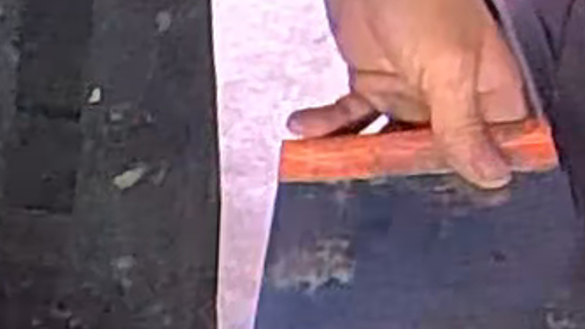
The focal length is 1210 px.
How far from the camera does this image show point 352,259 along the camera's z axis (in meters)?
0.514

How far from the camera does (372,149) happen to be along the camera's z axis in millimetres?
532

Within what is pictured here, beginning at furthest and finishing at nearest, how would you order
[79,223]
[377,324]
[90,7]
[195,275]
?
[195,275]
[79,223]
[90,7]
[377,324]

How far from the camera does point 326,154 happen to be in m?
0.532

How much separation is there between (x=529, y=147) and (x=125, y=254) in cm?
26.7

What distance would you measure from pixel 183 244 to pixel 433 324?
0.901 feet

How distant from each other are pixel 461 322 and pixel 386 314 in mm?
31

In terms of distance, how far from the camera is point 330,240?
52.0 centimetres

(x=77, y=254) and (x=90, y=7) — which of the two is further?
(x=77, y=254)

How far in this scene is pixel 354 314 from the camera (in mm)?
501

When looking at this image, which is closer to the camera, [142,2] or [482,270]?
[482,270]

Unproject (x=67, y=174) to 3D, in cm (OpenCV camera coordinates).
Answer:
(-12.0, 0.5, 64.1)

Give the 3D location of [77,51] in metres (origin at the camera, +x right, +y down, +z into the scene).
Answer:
(-0.106, -0.056, 0.593)

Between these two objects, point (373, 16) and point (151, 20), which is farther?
point (151, 20)

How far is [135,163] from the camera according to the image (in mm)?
658

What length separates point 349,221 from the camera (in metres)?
0.524

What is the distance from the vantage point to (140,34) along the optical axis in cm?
60.6

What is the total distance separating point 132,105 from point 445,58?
0.194m

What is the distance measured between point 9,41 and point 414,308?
0.242 meters

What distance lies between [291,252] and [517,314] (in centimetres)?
9.7

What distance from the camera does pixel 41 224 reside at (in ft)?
2.165

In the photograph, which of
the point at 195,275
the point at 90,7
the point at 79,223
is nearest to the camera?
the point at 90,7

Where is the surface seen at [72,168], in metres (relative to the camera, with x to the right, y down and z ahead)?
(-0.117, 0.002, 0.639)
